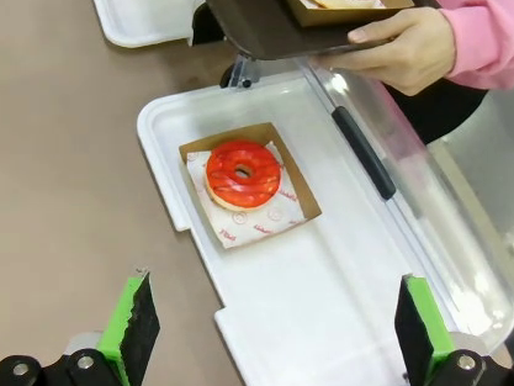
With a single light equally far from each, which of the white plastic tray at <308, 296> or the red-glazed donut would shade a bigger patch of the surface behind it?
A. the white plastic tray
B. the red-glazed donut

A

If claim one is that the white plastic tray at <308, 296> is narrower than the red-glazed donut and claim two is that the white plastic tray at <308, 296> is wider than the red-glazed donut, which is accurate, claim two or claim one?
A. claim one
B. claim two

B

